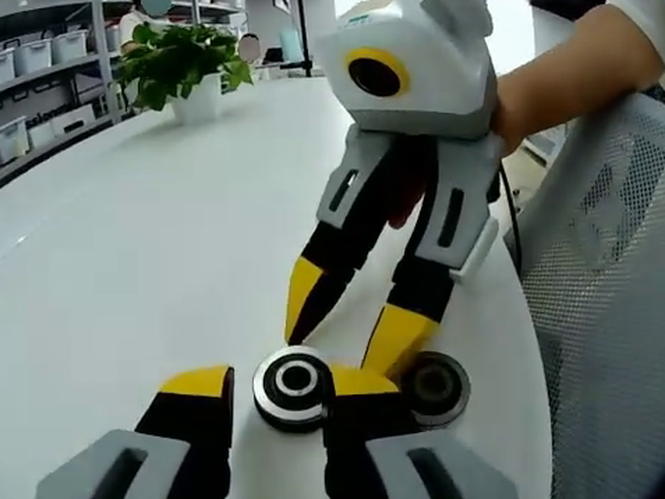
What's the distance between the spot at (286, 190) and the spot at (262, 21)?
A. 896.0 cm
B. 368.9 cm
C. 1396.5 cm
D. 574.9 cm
D
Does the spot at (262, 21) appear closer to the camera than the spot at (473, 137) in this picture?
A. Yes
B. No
B
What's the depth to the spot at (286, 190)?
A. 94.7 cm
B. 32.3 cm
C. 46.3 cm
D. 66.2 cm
B
